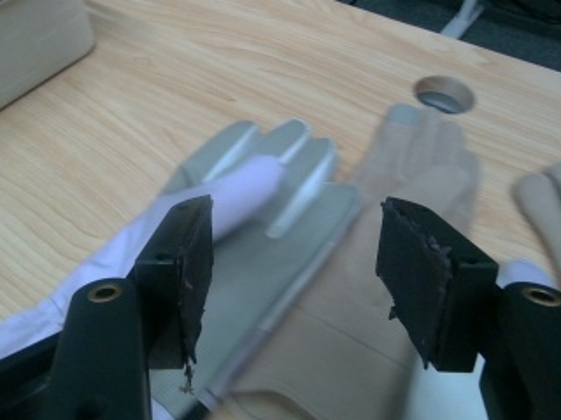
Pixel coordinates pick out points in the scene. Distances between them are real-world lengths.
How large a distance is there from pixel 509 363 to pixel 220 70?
320 millimetres

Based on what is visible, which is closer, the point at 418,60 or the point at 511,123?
the point at 511,123

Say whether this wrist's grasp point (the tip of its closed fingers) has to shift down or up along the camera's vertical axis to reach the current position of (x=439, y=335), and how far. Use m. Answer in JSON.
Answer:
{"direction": "down", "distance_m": 0.018}

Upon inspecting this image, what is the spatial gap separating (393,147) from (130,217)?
0.18 metres

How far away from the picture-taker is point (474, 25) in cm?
146.8

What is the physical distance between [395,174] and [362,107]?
0.08 meters

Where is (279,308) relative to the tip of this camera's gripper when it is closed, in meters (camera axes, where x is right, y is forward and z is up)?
(-0.003, 0.080, -0.043)

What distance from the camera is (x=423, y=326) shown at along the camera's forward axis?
0.268 feet

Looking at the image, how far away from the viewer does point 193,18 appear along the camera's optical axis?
38.2cm

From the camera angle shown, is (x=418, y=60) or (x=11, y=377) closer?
(x=11, y=377)

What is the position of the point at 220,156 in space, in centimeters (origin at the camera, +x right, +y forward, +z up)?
(-3.9, 24.4, 3.4)

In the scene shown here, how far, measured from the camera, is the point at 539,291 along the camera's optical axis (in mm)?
68

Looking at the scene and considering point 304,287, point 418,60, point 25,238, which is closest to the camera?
point 304,287

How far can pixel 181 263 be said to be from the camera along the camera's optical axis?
0.07 metres

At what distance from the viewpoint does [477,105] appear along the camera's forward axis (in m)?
0.32

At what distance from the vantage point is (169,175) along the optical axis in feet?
0.87

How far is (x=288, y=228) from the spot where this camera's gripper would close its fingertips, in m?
0.10

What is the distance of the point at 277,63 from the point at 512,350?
1.053 feet

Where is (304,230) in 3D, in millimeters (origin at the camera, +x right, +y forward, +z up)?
(13, 217, -11)

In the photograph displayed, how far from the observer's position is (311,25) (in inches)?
14.88

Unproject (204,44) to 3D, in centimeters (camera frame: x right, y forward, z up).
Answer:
(-7.3, 35.6, 15.7)

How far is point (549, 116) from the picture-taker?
312 millimetres

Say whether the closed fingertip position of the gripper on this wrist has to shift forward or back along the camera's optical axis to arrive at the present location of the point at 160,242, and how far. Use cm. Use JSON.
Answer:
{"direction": "back", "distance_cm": 3.7}

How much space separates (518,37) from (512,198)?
4.929ft

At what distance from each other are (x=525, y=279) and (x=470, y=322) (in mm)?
162

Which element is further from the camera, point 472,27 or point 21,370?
point 472,27

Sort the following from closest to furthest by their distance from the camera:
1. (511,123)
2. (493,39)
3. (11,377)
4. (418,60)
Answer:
1. (11,377)
2. (511,123)
3. (418,60)
4. (493,39)
